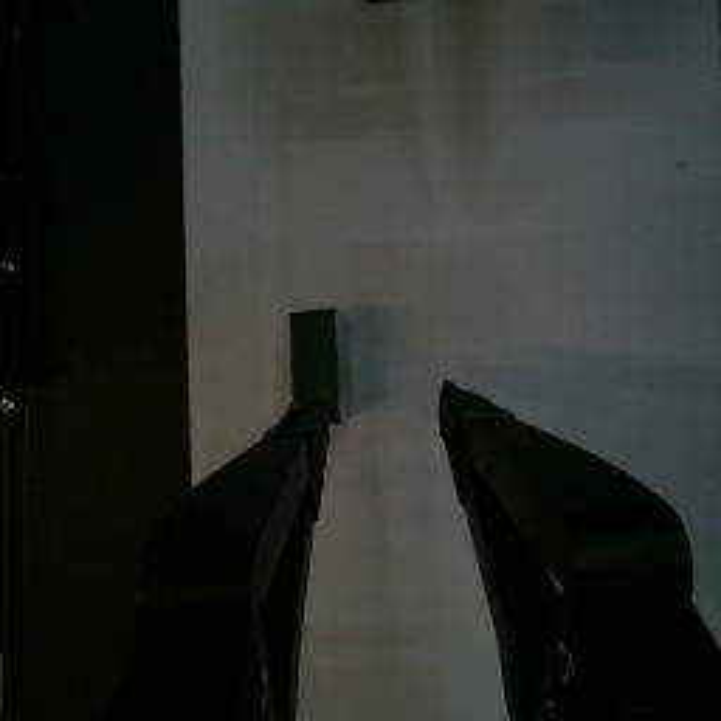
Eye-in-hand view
(1) Work out how far the white board at (536,198) is from the camera's viewpoint. Roughly is fine. Reply in plain English.
Solution: The distance from the camera to the white board at (536,198) is 22 centimeters.
(2) Given the spot at pixel (285,530) and the spot at pixel (85,559), return the one closer to the camera. Reply in plain English.
Solution: Comparing the spot at pixel (285,530) and the spot at pixel (85,559), the smaller distance from the camera belongs to the spot at pixel (285,530).
(3) Would you say the spot at pixel (319,460) sits under 30 centimeters away from the camera? Return a boolean.
Solution: True
(4) Now find how far the spot at pixel (38,212) is from the white board at (536,198). Roughly is fine. Reply in plain English.
Solution: The distance of the white board at (536,198) from the spot at pixel (38,212) is about 27 centimeters.
(5) Let me know the depth of the spot at pixel (38,212). Roughly is fine. Reply in plain English.
Solution: From the viewpoint of this photo, the spot at pixel (38,212) is 24 centimeters away.
